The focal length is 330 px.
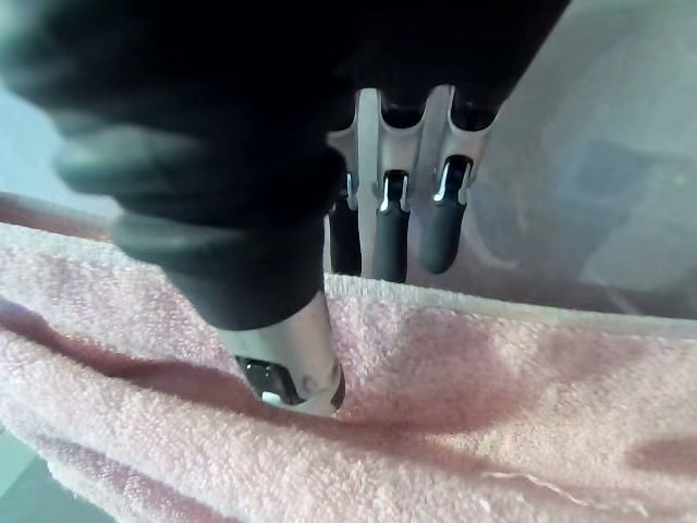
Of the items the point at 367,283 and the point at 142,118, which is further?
the point at 367,283

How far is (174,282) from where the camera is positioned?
0.062m

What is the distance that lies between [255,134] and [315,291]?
0.034 m

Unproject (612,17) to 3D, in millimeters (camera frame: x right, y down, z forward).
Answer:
(71, -66, 83)

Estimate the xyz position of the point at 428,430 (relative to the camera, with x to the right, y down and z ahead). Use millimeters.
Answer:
(33, 59, 122)

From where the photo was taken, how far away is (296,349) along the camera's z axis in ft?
0.238

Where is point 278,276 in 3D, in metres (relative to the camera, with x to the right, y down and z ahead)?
(-0.011, 0.001, 0.061)

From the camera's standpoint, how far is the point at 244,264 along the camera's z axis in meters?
0.057

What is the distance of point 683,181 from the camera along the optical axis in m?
0.098

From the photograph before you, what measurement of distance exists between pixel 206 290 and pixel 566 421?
0.426 ft

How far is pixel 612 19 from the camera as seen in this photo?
8.4 centimetres

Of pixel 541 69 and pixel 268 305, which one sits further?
pixel 541 69

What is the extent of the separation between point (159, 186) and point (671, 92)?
13.0 centimetres

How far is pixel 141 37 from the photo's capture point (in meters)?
0.037

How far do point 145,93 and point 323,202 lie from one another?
3.1 cm

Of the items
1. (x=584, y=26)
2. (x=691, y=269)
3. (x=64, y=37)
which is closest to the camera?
(x=64, y=37)

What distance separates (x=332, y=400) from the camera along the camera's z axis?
89 mm

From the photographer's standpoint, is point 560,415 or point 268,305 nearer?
point 268,305

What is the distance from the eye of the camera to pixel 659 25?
8.3 cm

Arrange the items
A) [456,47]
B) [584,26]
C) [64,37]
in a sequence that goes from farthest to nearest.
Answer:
[584,26], [456,47], [64,37]

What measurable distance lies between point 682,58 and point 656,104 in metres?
0.012

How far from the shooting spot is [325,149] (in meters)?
0.057

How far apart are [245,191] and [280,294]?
21 millimetres
